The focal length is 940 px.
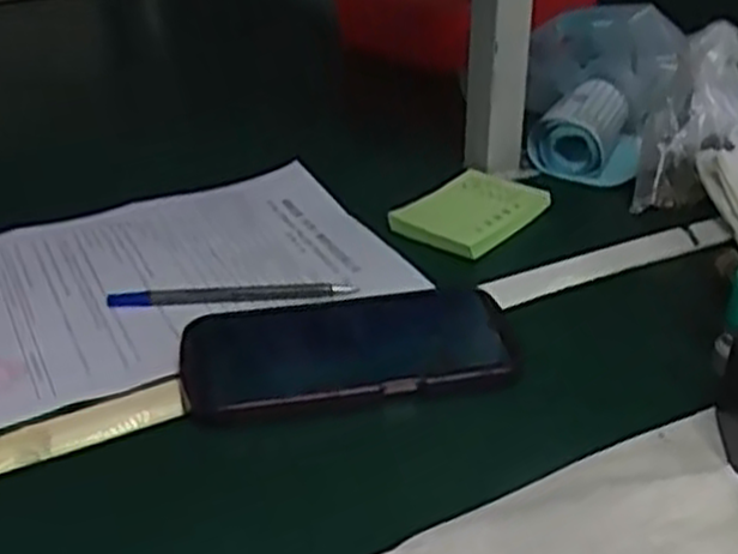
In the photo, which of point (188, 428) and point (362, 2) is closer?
point (188, 428)

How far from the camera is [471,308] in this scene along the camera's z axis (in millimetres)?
533

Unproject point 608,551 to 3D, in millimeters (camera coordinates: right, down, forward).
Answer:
(96, 110, 378)

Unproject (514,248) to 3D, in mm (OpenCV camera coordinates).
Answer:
(94, -18, 604)

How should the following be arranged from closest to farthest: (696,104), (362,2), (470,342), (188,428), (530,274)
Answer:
1. (188,428)
2. (470,342)
3. (530,274)
4. (696,104)
5. (362,2)

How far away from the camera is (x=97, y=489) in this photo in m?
0.442

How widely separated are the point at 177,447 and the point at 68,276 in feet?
0.584

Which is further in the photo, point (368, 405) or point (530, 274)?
point (530, 274)

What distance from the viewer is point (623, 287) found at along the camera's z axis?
560 millimetres

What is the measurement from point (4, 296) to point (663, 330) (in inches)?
15.06

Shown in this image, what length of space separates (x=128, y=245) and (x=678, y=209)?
371 mm

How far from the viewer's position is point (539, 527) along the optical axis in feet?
1.275

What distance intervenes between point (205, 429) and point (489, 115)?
0.343 metres

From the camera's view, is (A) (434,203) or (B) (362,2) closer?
(A) (434,203)

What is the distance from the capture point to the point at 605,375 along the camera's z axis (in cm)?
49.0

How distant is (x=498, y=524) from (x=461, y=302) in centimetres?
17.1

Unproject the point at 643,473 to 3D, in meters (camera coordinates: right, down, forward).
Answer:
(0.121, 0.086, 0.413)

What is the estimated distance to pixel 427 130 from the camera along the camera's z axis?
48.62 inches

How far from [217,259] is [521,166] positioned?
244 millimetres

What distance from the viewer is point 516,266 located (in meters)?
0.591

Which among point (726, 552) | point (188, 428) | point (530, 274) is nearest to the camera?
point (726, 552)

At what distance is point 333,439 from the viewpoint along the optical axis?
0.467m

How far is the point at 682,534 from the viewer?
384 millimetres
